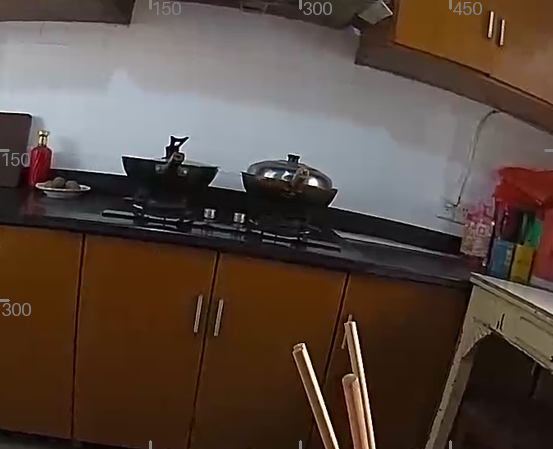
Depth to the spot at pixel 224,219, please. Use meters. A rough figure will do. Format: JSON {"estimate_m": 1.5}
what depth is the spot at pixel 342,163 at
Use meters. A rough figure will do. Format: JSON {"estimate_m": 1.9}
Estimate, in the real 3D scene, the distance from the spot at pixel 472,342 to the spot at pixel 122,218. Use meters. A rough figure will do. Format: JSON {"estimate_m": 1.1}
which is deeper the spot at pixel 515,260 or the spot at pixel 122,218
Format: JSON {"estimate": "spot at pixel 515,260"}
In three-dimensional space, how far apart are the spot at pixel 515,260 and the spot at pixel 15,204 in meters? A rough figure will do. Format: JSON {"estimate_m": 1.8}
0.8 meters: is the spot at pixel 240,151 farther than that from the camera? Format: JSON {"estimate": true}
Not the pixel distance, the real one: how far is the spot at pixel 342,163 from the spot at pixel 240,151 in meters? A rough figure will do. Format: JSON {"estimate_m": 0.4}
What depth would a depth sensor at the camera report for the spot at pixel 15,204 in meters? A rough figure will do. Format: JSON {"estimate_m": 1.4}
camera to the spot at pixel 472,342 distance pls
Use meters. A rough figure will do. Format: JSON {"estimate_m": 1.4}
